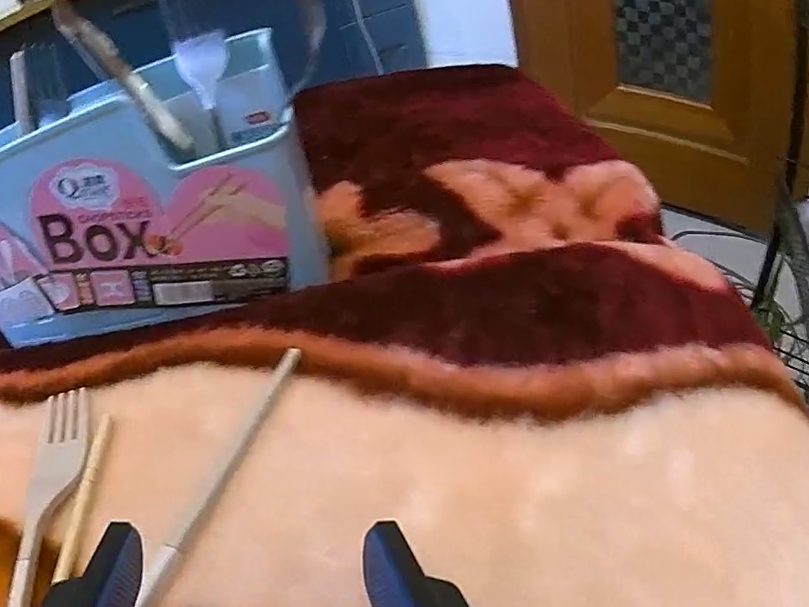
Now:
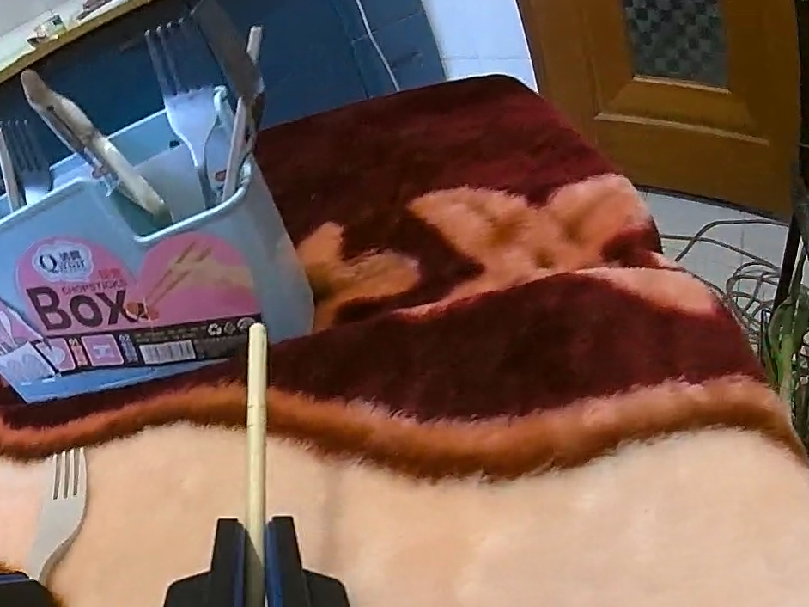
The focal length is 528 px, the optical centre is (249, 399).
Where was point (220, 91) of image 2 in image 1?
[258, 34]
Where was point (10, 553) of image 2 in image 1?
[0, 502]
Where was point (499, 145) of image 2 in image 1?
[509, 126]
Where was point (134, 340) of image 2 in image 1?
[149, 277]
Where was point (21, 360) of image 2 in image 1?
[17, 298]
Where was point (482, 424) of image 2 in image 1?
[522, 371]
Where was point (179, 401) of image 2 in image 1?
[197, 342]
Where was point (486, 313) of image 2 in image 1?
[515, 271]
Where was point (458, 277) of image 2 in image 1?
[476, 241]
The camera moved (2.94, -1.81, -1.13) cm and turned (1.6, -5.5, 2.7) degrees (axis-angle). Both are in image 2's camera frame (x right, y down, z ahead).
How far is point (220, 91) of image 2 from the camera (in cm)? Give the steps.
Same point in image 1: (258, 34)
Lens distortion: too large to triangulate
Estimated depth ≈ 19.9 cm
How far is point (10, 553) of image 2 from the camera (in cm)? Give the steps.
Same point in image 1: (0, 502)
Lens distortion: too large to triangulate
Estimated depth ≈ 21.9 cm
